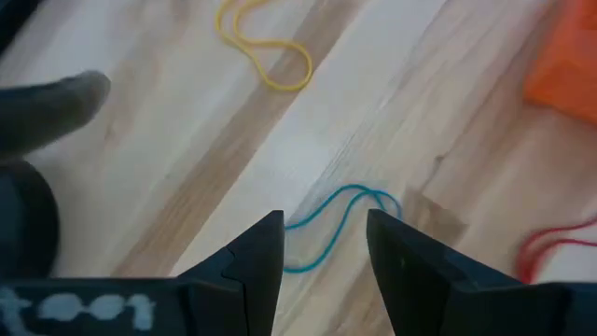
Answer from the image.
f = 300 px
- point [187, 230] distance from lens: 7.9 inches
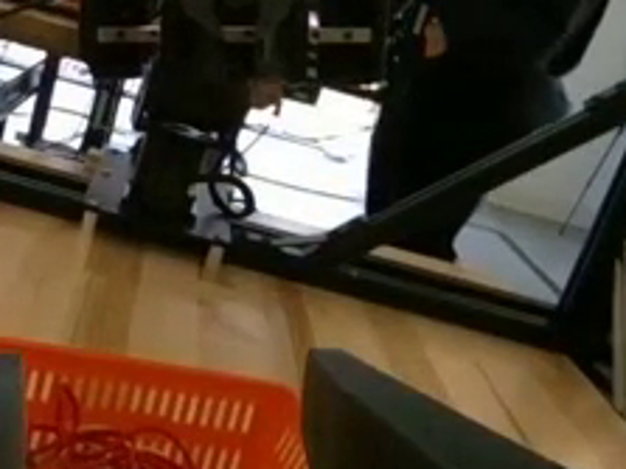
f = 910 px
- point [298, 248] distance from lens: 31.6 inches
